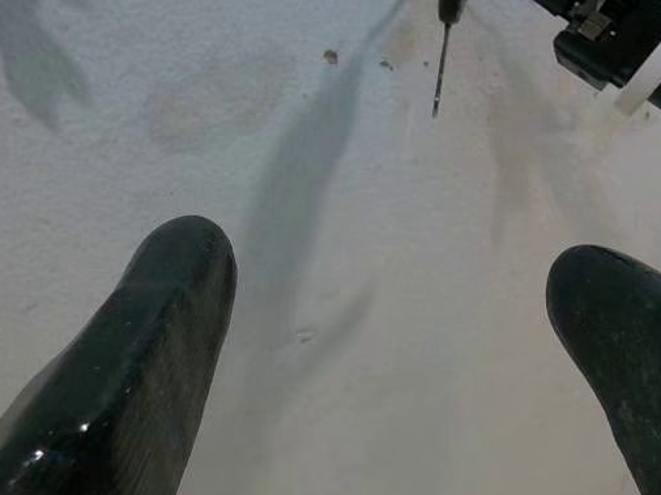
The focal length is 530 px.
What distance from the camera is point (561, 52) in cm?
21.7

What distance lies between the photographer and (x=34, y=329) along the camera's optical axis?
298mm

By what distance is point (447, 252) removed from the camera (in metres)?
0.388

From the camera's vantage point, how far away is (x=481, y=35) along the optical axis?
0.318m

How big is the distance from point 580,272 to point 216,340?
0.218ft

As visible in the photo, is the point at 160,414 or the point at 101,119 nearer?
the point at 160,414

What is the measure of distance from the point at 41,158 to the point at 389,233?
208mm

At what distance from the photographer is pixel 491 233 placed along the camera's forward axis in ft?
1.296

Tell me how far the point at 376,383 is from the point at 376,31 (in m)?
0.262

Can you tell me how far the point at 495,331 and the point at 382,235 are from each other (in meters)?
0.159

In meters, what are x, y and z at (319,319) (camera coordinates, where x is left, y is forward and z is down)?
(0.007, 0.372, 0.050)

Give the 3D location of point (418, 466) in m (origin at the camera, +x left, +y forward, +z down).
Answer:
(-0.083, 0.489, 0.204)

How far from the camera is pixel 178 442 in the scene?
0.076 m

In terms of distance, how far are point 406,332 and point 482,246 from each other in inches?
3.48

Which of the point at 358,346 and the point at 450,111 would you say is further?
the point at 358,346

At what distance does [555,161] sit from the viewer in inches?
15.19

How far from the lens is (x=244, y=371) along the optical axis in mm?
367

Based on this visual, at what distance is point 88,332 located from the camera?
0.067 metres

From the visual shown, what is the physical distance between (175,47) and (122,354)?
23.3 cm

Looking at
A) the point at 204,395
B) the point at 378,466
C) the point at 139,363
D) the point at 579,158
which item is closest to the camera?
the point at 139,363

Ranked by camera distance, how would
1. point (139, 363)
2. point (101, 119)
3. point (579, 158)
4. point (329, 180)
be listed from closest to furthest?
point (139, 363)
point (101, 119)
point (329, 180)
point (579, 158)

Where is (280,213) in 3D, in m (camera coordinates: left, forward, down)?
(0.030, 0.324, -0.021)

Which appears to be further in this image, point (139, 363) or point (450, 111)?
point (450, 111)
